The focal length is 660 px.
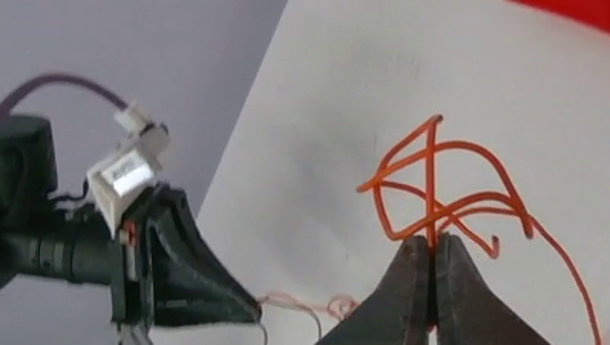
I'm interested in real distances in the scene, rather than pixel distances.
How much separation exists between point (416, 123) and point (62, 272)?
0.317 metres

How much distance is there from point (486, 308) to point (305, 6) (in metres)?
0.753

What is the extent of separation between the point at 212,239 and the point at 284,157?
160 millimetres

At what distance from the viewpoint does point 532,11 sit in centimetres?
53.6

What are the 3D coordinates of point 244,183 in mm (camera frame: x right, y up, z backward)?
(-69, -13, -834)

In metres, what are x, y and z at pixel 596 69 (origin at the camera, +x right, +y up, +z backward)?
(0.223, 0.079, -0.475)

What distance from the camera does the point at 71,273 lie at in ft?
1.741

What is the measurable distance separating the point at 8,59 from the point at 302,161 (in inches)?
12.97

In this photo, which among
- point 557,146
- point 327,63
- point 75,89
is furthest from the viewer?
point 75,89

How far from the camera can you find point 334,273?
2.189ft

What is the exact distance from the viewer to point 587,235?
1.490 ft

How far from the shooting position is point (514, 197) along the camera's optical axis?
496mm

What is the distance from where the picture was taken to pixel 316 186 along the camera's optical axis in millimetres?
721

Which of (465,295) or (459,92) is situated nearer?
(465,295)

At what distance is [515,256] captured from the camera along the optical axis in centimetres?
50.0

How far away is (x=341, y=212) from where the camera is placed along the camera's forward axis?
67.9 cm

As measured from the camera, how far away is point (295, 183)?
0.753 m

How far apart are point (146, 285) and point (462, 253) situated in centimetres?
43.2

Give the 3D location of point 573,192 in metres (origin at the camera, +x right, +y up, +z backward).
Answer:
(0.201, -0.015, -0.470)

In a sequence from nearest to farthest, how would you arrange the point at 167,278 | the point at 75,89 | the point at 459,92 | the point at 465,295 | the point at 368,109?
1. the point at 465,295
2. the point at 167,278
3. the point at 459,92
4. the point at 368,109
5. the point at 75,89

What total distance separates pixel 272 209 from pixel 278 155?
6.3 centimetres

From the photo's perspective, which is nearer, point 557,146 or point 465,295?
point 465,295

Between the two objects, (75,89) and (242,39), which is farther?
(242,39)
